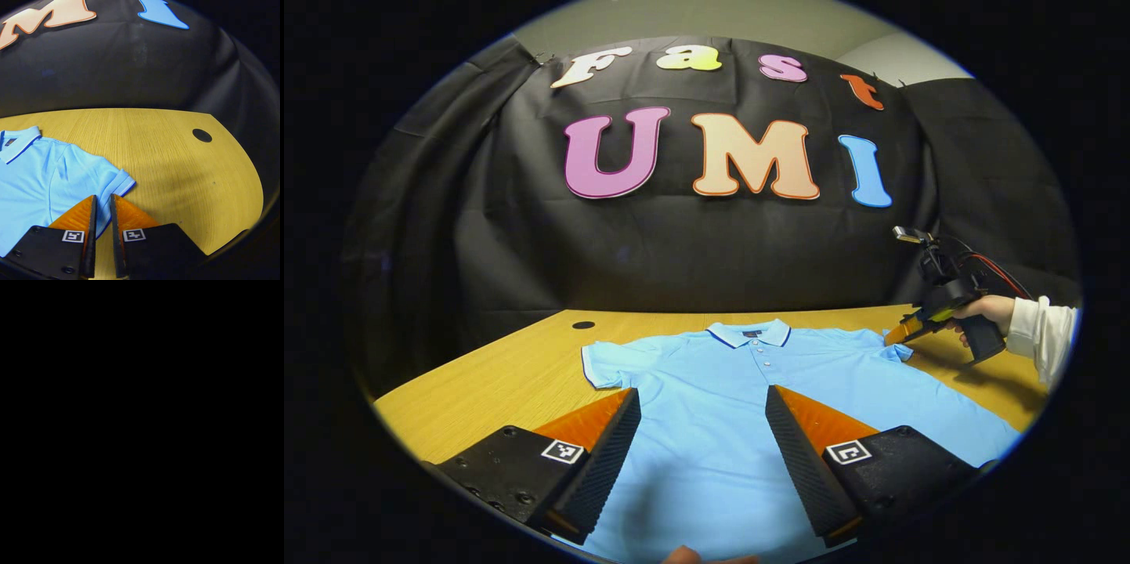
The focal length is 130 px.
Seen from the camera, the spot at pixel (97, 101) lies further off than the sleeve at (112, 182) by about 20 centimetres.
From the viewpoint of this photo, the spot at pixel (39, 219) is 9 centimetres away.
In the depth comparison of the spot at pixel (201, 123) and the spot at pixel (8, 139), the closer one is the spot at pixel (8, 139).
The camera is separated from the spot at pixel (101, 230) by 10 centimetres.
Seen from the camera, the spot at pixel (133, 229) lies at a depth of 7 centimetres.
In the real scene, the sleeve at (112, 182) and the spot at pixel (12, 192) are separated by 16 centimetres, point to point.
